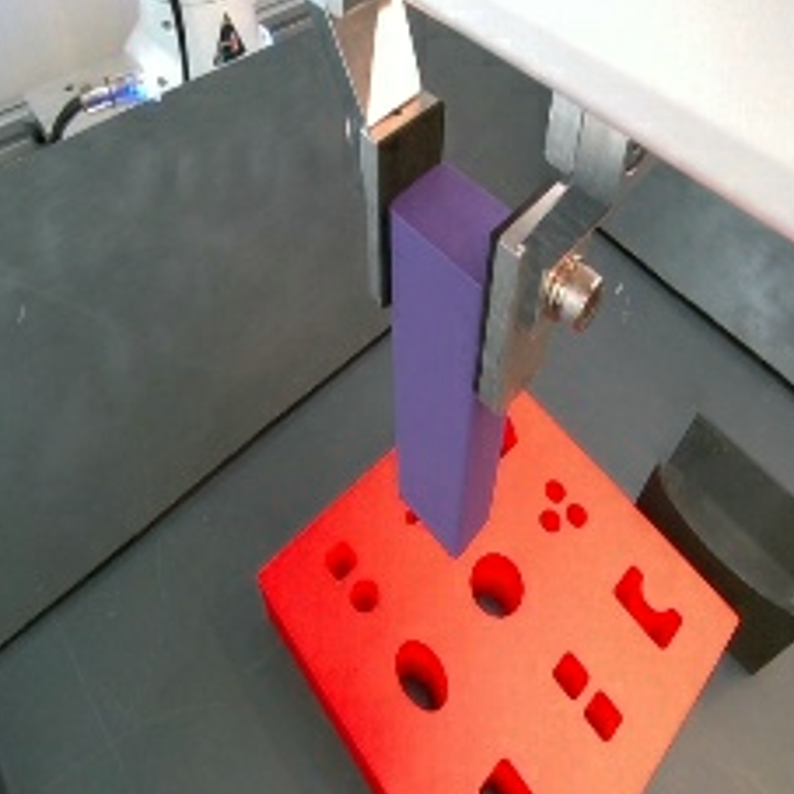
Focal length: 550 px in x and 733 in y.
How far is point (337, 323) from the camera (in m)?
0.498
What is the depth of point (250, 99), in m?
0.419
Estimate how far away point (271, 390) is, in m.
0.466
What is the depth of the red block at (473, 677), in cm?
33.4
